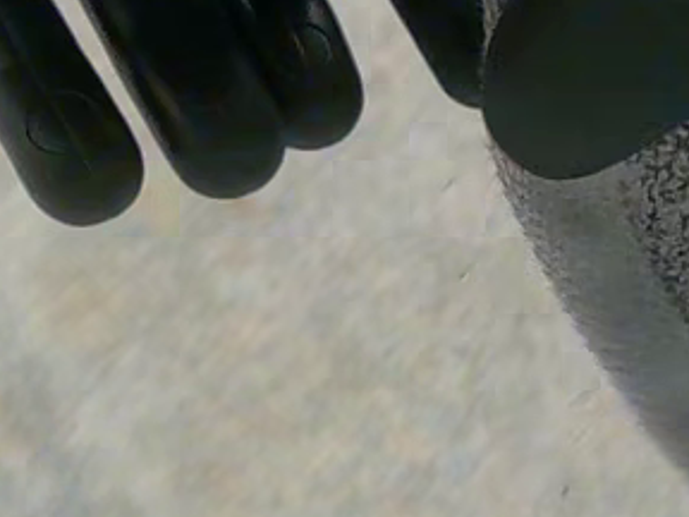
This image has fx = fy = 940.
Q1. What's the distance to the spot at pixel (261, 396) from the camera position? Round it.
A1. roughly 65 centimeters

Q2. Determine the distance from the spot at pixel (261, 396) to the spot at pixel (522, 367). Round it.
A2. roughly 18 centimeters

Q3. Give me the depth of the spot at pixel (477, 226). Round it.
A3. roughly 66 centimeters

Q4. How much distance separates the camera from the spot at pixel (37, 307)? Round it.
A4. roughly 64 centimeters

